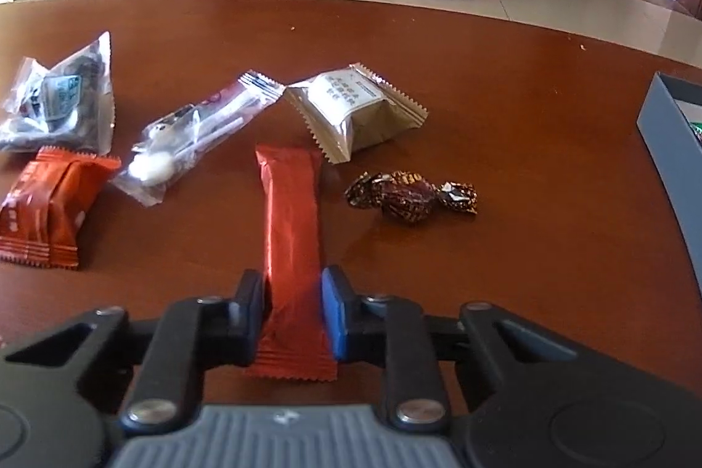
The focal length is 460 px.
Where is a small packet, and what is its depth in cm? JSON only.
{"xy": [351, 110], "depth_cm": 21.9}
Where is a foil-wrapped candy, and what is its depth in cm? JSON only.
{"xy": [405, 196], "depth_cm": 19.1}
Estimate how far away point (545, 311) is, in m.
0.16
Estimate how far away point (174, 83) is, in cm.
29.9
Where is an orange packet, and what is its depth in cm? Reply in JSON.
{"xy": [42, 213], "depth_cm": 19.0}
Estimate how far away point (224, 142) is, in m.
0.25
